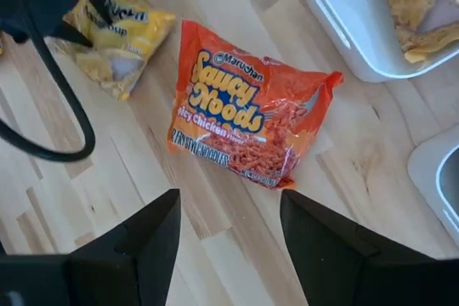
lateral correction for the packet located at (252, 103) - right
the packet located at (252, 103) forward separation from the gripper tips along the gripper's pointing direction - 14 cm
